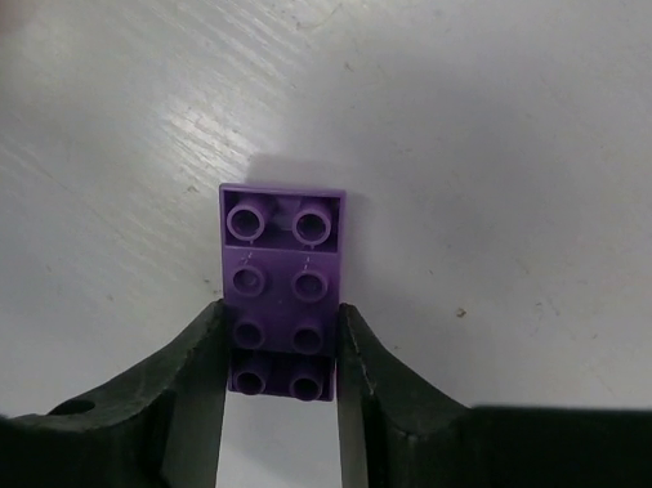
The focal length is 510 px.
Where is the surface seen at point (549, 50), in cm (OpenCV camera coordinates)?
(5.4, -4.7, 12.5)

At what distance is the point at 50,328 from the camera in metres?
0.166

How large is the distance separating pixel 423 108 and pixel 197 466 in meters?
0.100

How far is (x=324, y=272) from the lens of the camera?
0.131 m

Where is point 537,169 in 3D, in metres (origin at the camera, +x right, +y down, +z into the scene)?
(0.056, -0.020, 0.136)

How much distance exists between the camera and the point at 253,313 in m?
0.136

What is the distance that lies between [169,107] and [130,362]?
0.288 ft

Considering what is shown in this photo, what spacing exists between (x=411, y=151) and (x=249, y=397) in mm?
97

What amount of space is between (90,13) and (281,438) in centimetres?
14.4

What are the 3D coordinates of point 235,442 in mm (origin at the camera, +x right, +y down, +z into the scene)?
(-33, 71, 179)

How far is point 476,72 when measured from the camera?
0.128 meters

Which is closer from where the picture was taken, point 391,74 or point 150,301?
point 391,74

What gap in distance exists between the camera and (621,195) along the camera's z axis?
137 millimetres

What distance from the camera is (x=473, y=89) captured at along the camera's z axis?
0.130 m

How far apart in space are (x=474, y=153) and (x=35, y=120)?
122 millimetres

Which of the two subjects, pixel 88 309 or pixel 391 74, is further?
pixel 88 309

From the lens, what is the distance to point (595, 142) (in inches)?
5.22

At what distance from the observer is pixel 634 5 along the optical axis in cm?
12.1

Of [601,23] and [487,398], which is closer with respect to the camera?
[601,23]

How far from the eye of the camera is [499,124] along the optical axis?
13.3 cm
